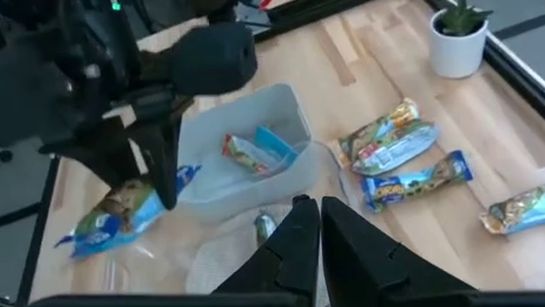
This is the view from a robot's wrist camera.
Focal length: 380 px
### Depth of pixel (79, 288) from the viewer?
Its depth is about 515 mm.

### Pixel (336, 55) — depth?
That's 658 mm.

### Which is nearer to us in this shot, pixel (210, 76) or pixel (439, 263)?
pixel (210, 76)

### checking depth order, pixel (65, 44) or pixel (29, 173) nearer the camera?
It looks like pixel (65, 44) is nearer.

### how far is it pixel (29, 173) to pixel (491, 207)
They're about 2261 mm apart.

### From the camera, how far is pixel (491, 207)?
Maybe 400 mm.

